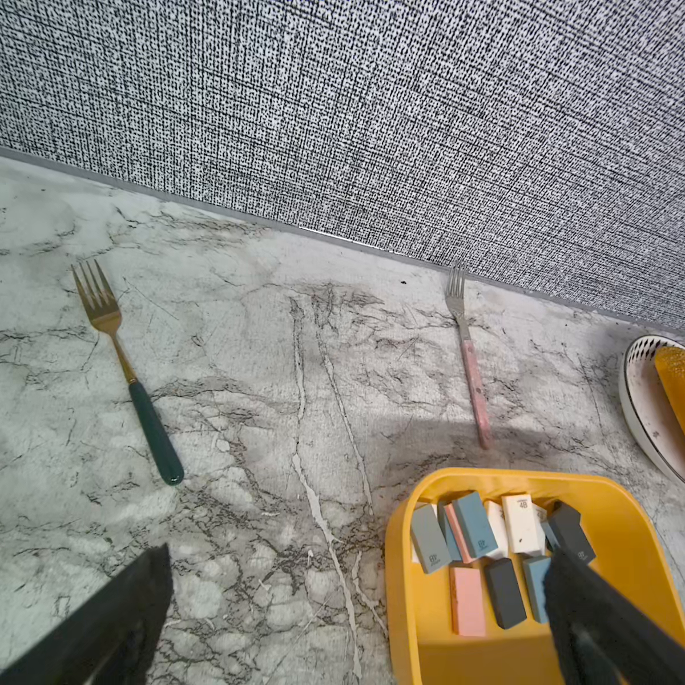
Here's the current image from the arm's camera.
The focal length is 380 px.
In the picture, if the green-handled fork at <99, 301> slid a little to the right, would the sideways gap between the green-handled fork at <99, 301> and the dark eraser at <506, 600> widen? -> no
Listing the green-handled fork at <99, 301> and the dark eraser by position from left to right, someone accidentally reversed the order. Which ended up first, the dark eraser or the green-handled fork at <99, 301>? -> the dark eraser
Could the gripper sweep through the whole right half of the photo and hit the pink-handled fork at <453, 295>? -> yes
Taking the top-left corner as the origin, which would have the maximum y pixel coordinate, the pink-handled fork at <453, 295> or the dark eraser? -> the dark eraser
